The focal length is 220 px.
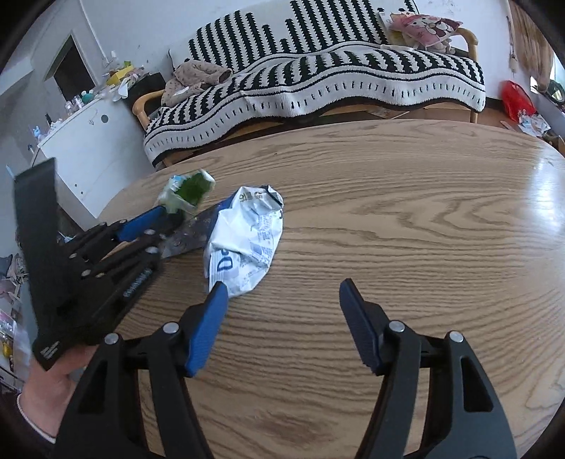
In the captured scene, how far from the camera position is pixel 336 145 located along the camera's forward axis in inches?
10.61

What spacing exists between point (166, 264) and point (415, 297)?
0.251m

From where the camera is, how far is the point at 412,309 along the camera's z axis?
0.125 metres

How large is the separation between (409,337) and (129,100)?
1782mm

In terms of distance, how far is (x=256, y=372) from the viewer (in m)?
0.130

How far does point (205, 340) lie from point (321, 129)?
323 millimetres

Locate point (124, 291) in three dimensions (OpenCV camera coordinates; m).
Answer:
(-0.089, 0.033, 0.094)

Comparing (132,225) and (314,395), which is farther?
(132,225)

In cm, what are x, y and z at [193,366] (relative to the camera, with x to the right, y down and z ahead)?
(-3.2, 4.8, 6.2)

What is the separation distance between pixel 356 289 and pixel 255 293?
0.096 meters

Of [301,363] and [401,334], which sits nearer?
[401,334]

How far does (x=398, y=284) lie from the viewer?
0.140 metres

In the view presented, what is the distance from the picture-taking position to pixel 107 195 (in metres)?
1.017

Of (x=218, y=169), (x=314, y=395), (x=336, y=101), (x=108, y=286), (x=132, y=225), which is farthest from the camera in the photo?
(x=336, y=101)

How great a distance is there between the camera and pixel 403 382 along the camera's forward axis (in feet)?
0.149

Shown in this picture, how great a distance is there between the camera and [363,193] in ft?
0.671

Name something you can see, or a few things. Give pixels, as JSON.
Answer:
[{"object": "white cabinet", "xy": [84, 148]}, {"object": "green wrapper", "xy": [186, 192]}]

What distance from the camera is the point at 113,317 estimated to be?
86mm
